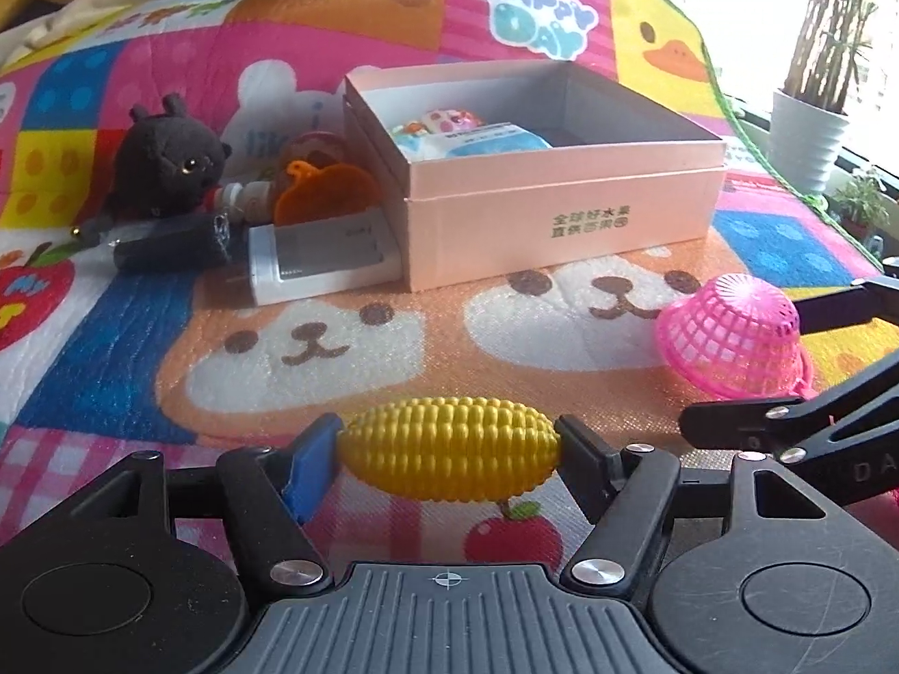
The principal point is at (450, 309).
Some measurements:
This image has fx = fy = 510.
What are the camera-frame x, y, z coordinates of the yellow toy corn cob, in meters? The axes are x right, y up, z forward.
[0.001, -0.037, 0.124]
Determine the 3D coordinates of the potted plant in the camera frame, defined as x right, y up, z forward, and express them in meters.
[1.144, 0.515, 1.251]
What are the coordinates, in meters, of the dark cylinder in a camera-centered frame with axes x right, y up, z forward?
[-0.157, 0.031, 0.264]
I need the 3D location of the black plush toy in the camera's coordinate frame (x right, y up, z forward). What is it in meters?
[-0.180, 0.091, 0.289]
